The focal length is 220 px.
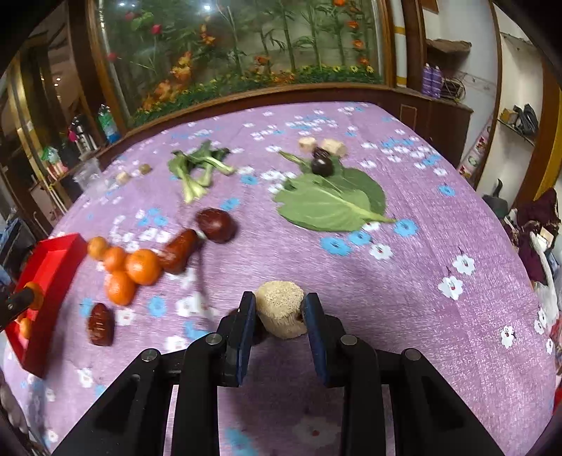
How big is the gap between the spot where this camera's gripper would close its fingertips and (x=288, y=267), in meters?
0.052

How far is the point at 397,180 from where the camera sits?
239 mm

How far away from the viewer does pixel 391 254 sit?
0.170 meters

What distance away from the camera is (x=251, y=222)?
223mm

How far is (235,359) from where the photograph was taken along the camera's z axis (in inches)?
2.76

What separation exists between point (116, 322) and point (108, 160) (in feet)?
5.139

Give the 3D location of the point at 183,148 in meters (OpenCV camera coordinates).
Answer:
(-0.223, -0.221, 0.438)

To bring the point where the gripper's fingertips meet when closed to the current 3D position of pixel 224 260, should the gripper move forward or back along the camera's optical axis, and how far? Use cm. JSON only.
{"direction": "forward", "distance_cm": 6.5}

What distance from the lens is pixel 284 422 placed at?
98mm

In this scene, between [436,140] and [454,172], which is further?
[436,140]

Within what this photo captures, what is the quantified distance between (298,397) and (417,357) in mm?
82

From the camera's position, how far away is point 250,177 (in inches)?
11.27

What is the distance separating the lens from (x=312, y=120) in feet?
1.419

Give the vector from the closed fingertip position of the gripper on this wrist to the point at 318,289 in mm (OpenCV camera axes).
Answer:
(30, 0, 32)

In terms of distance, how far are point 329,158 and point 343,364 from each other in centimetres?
23.9

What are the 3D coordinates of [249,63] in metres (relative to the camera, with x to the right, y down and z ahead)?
(-0.167, -1.051, 0.939)

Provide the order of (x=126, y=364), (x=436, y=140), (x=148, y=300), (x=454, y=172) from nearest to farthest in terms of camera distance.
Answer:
1. (x=126, y=364)
2. (x=148, y=300)
3. (x=454, y=172)
4. (x=436, y=140)

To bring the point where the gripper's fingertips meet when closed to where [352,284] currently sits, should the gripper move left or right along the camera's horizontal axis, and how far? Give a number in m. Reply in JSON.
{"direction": "right", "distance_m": 0.057}

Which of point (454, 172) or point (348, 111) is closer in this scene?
point (454, 172)

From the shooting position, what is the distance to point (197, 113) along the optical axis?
3.492ft

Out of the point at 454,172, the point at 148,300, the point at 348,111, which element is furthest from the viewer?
the point at 348,111

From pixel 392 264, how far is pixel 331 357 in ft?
0.404

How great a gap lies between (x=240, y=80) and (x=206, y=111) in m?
0.281

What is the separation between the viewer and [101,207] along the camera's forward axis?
334mm

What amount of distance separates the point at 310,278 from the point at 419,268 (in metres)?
0.097

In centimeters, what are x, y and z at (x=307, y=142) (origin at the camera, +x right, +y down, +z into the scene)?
(4.6, -15.7, 31.1)

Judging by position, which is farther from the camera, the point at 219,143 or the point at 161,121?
the point at 161,121
